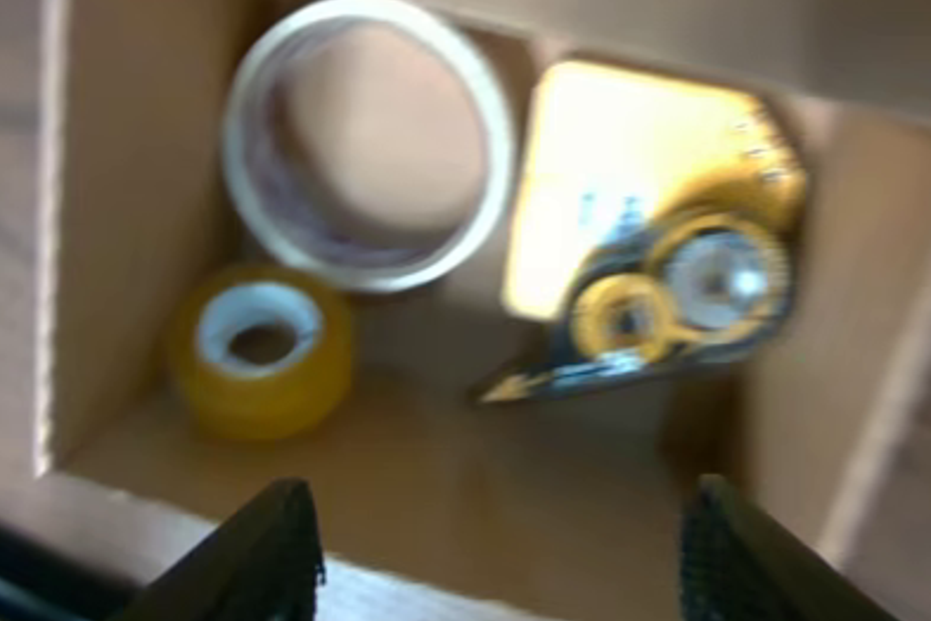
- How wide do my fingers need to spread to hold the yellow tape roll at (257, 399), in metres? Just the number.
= 0.053
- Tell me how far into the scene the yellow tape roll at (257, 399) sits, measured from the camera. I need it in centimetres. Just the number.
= 22.0
